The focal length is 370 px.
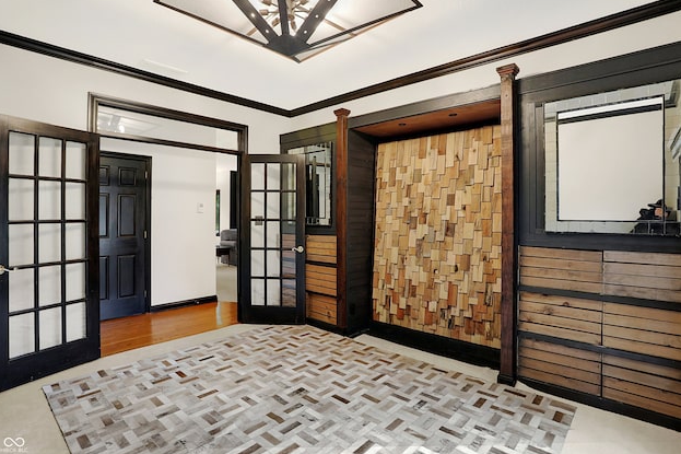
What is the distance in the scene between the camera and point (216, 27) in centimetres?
272

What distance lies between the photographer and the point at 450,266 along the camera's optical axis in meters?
3.64

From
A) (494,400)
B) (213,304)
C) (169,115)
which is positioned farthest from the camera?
(213,304)

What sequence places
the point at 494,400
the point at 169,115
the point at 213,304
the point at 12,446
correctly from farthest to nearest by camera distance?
the point at 213,304 > the point at 169,115 > the point at 494,400 > the point at 12,446

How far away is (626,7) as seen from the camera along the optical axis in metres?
2.36

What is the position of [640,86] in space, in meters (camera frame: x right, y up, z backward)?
(1.96, 0.92, -2.39)

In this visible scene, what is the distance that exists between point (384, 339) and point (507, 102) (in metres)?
2.64

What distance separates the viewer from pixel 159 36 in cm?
292

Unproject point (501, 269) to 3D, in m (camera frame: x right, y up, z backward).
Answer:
(1.38, -0.37, -3.14)

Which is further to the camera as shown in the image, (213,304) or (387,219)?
(213,304)

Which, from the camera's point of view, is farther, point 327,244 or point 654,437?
point 327,244

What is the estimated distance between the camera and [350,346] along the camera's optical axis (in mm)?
3751

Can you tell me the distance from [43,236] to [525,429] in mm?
3850

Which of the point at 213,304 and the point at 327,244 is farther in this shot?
the point at 213,304

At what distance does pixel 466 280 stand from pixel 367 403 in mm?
1558

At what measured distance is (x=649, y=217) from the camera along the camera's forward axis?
2356 millimetres

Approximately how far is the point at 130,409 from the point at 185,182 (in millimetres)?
3491

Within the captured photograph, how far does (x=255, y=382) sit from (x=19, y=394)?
167cm

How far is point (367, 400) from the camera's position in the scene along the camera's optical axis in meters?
2.63

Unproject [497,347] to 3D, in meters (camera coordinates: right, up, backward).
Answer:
(1.42, -1.08, -3.31)

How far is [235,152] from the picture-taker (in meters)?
4.50

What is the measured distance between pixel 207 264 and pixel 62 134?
9.25ft

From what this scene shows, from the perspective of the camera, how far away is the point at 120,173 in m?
4.71
